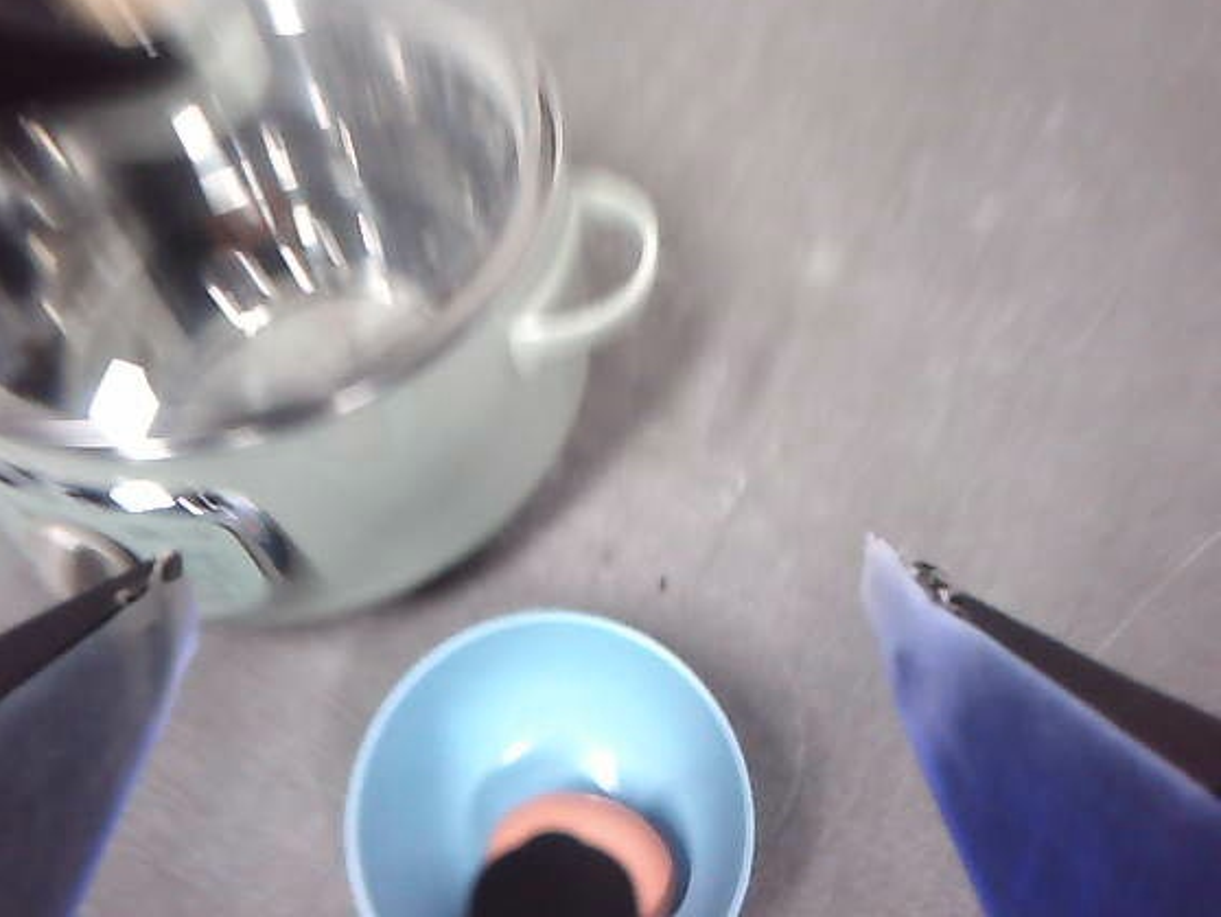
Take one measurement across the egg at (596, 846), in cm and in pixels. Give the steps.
Real size ≈ 5.5 cm
Edges: (507, 814), (678, 876)
Size in the image = √((678 - 507)² + (876 - 814)²) = 182 px
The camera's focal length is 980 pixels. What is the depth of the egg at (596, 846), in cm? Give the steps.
Depth = focal length · real size / size in the image = 980 · 5.5 / 182 = 29.6 cm
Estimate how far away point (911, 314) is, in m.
0.463
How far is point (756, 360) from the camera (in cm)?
45.4
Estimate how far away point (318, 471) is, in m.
0.298
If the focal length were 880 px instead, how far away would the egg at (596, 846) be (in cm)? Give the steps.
Depth = focal length · real size / size in the image = 880 · 5.5 / 182 = 26.6 cm
